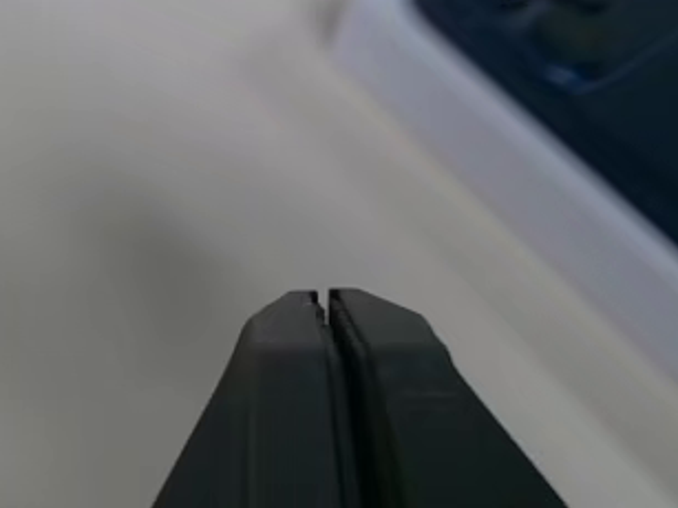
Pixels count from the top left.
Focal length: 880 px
Seen from the camera, the point at (626, 250) lies at a depth of seventeen centimetres.
The depth of the point at (531, 263) is eighteen centimetres.
Of the point at (586, 1) and the point at (365, 434), the one nearer the lens is the point at (365, 434).
The real-world distance between the point at (586, 1) and the point at (531, 263) is approximately six centimetres.
The camera sees the point at (566, 246) at a depth of eighteen centimetres.
In this image, the depth of the point at (290, 38) is roughly nineteen centimetres.
From where the picture was taken, the point at (299, 27) is about twenty centimetres away.
